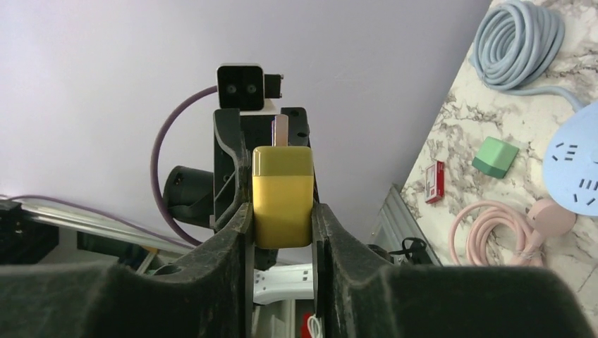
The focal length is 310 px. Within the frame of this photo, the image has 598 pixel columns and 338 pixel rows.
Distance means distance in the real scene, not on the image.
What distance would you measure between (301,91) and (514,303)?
631mm

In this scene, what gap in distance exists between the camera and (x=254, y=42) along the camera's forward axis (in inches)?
23.48

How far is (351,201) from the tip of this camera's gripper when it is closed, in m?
0.616

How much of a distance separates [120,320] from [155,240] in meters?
0.811

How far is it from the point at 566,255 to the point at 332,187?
0.476m

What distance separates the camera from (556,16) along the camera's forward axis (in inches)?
14.42

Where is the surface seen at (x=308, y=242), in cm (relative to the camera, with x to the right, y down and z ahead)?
(0.3, 3.1, 13.3)

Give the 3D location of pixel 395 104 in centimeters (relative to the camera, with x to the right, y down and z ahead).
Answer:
(20.0, -14.1, 64.6)

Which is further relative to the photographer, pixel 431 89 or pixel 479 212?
pixel 431 89

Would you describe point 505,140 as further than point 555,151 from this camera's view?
Yes

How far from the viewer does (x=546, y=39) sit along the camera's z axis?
0.362 meters

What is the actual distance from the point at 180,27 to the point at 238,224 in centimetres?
59.2

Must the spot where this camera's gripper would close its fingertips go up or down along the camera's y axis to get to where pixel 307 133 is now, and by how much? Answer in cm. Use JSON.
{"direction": "up", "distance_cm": 4.7}

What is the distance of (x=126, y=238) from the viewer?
29.40 inches

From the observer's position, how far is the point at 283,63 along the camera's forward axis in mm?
614

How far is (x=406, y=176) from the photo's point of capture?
720 mm

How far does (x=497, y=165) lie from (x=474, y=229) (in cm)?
8.9

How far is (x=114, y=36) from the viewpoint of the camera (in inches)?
23.05

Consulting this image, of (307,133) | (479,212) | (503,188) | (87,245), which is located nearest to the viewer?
(307,133)

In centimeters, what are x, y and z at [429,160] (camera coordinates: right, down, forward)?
(25.2, -2.1, 59.7)

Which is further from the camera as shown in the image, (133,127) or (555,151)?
(133,127)

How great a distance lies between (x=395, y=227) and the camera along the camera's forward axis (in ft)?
2.166

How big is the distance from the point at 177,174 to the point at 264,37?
39.2cm

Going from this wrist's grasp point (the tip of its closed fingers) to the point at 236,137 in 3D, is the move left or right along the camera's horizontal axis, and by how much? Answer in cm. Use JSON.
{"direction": "left", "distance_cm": 4.0}

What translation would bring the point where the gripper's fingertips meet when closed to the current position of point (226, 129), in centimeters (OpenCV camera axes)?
(-4.9, -5.0, 8.1)

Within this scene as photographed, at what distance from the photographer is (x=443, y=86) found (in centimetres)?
62.8

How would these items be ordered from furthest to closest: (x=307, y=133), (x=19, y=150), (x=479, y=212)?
1. (x=19, y=150)
2. (x=479, y=212)
3. (x=307, y=133)
